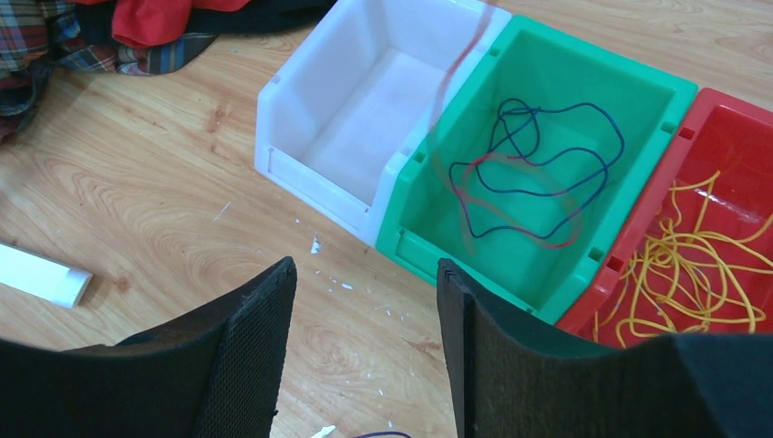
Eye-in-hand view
Query: Report the distance the white bin @ (x=347, y=98) lies ahead of the fingertips along the gripper's heading. Give it in centimeters.
Result: ~22.8 cm.
Query: I need the approach-axis distance from the fingertips to the green plastic bin @ (x=543, y=67). Give it in centimeters.
Result: ~17.4 cm.
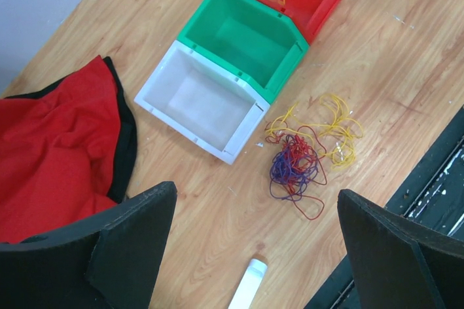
Query: Report the distance the white bin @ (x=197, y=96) lies ahead of the fingertips along the gripper's heading. Give it in centimeters.
Result: ~33.1 cm.
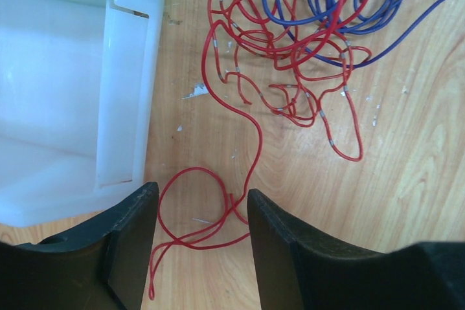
Query: Report the distance the white bin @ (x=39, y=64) lies ahead of the fingertips along the gripper's heading. Give it in centimeters.
Result: ~8.4 cm.
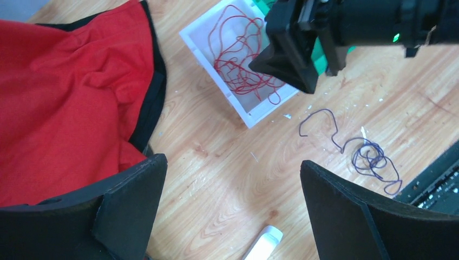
Query: Report the distance the white plastic tray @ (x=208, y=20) lies ahead of the fingertips along the gripper's heading. Give it in centimeters.
Result: ~28.1 cm.
